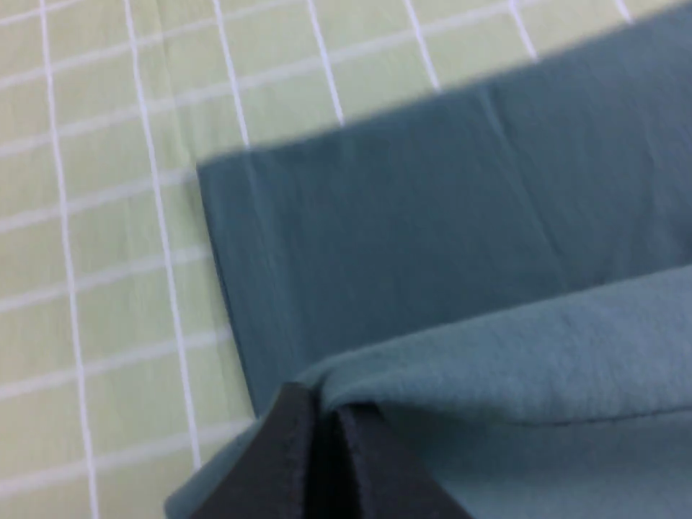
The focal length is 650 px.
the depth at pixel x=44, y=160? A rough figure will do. Approximately 35 cm
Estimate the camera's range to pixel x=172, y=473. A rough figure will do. Approximately 29 cm
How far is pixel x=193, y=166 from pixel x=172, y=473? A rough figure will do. Approximately 15 cm
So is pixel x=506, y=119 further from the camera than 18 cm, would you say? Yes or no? Yes
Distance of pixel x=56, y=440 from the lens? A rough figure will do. Approximately 30 cm
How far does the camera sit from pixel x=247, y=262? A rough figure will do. Approximately 32 cm
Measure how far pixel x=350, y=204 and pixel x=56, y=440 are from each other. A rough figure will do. Approximately 18 cm
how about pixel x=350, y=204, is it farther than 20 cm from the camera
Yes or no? Yes
